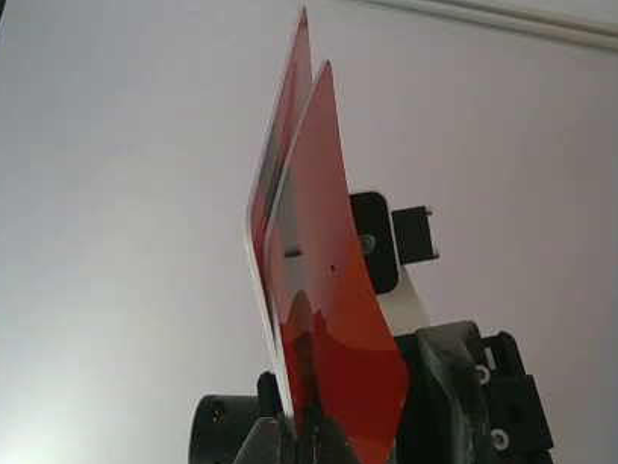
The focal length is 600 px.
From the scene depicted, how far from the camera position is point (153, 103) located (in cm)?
80.2

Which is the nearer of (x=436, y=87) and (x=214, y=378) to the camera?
(x=214, y=378)

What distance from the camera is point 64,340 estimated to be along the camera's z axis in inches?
29.42

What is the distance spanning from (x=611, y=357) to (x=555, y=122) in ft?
1.069

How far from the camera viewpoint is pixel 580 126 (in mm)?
837

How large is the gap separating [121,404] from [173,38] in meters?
0.491

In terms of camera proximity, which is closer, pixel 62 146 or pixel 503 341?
pixel 503 341

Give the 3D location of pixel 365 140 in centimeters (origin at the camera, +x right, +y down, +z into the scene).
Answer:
(7.7, -12.5, 81.6)

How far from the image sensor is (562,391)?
781 millimetres

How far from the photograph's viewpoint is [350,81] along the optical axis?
827 mm

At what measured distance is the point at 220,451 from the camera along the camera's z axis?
0.292 metres

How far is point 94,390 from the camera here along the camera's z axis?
29.16 inches

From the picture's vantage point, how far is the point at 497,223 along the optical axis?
81.0 cm

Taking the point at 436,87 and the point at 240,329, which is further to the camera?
the point at 436,87

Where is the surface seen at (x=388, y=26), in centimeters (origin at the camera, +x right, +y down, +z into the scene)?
(11.2, -28.9, 84.2)

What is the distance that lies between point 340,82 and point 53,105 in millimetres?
390

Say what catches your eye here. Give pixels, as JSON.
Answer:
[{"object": "red cards", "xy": [318, 272]}]

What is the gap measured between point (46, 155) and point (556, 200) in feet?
2.266
